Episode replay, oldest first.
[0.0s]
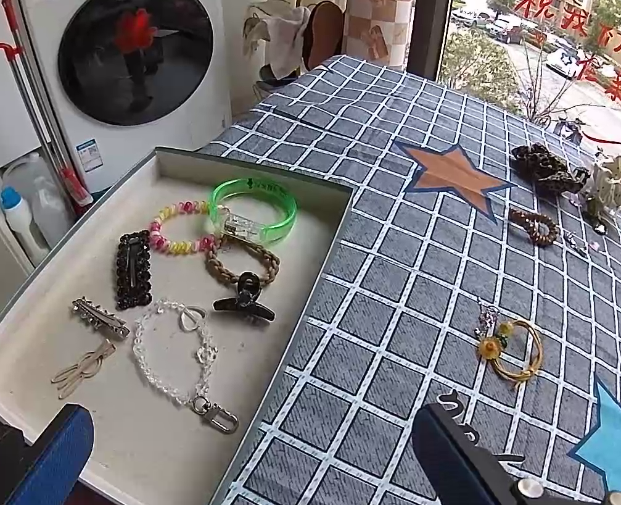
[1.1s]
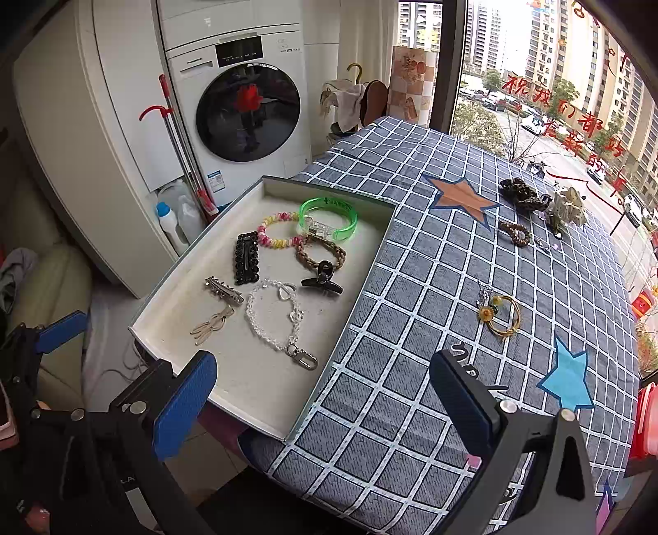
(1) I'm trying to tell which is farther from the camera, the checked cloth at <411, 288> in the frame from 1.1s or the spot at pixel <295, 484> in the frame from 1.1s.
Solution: the checked cloth at <411, 288> in the frame from 1.1s
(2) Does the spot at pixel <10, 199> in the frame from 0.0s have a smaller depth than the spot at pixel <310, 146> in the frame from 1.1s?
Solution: yes
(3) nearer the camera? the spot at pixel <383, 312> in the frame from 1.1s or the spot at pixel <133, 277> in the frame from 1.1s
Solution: the spot at pixel <383, 312> in the frame from 1.1s
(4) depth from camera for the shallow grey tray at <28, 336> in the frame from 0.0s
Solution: ~23.7 centimeters
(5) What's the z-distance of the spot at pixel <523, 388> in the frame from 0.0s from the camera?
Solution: ~24.8 centimeters
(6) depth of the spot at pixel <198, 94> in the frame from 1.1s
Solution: ~73.5 centimeters
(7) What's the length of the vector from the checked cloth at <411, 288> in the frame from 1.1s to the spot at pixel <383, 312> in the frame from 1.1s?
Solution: ~4.7 centimeters
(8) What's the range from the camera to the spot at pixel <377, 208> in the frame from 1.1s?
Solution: ~31.8 centimeters
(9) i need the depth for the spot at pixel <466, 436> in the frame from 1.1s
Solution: ~6.4 centimeters
